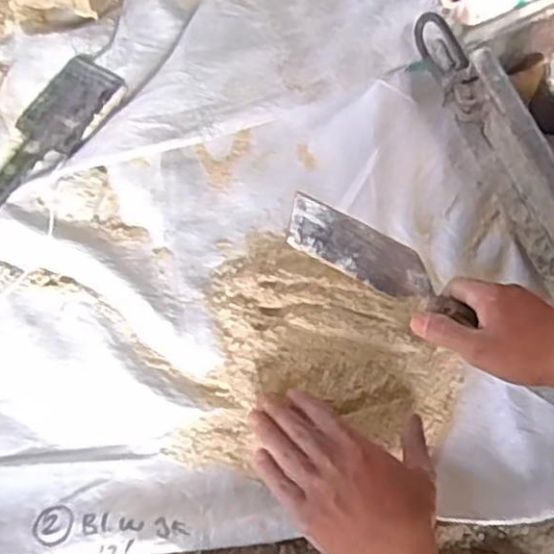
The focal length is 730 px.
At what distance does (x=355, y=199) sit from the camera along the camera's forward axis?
2.238 feet

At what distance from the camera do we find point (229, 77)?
71.2 centimetres

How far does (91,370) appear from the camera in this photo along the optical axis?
64.1 centimetres

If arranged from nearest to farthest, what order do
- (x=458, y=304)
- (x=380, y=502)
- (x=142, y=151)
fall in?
(x=380, y=502)
(x=458, y=304)
(x=142, y=151)

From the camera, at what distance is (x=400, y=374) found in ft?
2.024

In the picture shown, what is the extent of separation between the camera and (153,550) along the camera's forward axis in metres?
0.560

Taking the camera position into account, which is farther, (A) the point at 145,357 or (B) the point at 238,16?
(B) the point at 238,16

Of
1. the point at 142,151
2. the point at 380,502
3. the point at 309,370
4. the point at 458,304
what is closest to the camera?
the point at 380,502

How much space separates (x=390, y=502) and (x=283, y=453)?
10.5cm

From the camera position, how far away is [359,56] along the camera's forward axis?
0.712 meters

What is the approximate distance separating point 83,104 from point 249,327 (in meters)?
0.269

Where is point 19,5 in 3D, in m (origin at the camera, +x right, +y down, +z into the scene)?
(-0.258, -0.275, 0.763)

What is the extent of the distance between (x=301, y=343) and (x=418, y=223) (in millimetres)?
165

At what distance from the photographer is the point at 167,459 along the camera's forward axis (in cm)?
61.1

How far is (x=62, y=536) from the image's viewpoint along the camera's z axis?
1.874 ft

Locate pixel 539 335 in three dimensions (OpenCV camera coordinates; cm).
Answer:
(18.4, 4.1, 50.0)

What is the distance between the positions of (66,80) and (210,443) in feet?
1.231

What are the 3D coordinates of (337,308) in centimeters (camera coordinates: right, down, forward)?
(5.3, 2.7, 63.6)

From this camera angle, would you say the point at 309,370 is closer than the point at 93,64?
Yes

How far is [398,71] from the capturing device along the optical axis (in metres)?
0.707

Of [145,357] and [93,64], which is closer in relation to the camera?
[145,357]

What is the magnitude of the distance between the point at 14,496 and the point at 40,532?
40mm

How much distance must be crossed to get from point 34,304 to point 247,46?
0.316 m
